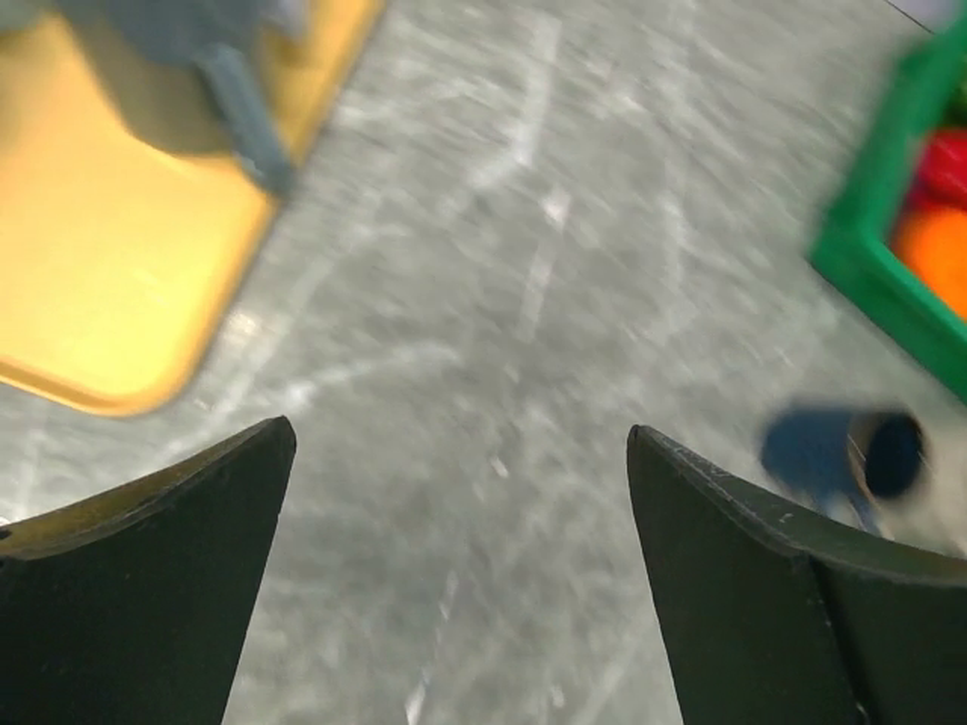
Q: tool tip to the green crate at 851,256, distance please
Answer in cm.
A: 37
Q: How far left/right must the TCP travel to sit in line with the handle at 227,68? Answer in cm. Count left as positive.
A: 9
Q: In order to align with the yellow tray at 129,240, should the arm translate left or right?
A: left
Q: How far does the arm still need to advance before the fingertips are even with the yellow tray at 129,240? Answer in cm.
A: 14
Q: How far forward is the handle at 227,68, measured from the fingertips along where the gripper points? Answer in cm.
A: 15
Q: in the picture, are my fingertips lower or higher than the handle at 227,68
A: lower
